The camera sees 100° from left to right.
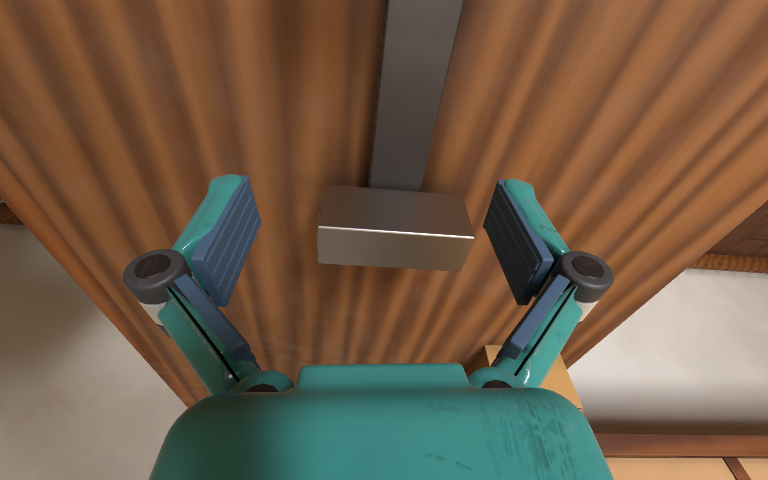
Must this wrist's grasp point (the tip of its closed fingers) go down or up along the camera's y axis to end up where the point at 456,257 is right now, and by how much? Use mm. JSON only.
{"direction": "down", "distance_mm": 30}

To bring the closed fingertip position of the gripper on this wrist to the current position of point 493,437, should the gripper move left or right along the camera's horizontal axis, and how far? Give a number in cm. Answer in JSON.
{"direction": "right", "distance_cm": 2.1}

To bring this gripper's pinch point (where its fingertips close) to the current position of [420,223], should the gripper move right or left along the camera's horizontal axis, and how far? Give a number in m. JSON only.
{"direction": "right", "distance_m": 0.031}

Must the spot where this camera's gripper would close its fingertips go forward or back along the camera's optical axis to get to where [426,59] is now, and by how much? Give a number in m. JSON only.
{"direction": "forward", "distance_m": 0.067}

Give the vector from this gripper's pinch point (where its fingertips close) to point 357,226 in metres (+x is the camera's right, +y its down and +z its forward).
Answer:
(-0.015, 0.007, 0.097)

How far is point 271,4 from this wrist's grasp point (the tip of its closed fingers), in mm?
153

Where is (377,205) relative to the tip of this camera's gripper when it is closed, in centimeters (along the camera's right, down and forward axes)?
(-0.1, -1.0, 11.6)

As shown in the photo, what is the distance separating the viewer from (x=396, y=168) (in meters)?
0.258

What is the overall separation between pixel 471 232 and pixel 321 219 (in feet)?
0.362

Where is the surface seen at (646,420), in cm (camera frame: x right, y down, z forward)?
(84.5, 58.1, 104.9)

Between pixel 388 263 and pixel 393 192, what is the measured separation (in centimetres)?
5.8

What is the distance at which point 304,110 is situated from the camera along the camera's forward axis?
0.242 m

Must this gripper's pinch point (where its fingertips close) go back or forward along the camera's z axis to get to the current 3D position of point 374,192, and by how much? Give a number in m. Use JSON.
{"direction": "forward", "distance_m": 0.127}

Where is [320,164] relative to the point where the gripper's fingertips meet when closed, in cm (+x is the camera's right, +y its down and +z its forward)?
(-5.0, -4.7, 13.9)

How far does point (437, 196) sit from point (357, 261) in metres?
0.085

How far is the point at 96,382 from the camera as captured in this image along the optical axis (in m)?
0.946

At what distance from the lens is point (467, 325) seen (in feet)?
1.520

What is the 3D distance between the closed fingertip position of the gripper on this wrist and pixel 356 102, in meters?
0.134

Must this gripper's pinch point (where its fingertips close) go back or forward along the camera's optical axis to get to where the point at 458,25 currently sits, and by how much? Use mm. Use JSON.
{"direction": "forward", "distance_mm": 55}

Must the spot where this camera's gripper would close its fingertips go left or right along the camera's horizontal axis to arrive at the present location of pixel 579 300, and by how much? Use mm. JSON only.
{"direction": "right", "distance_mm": 60}
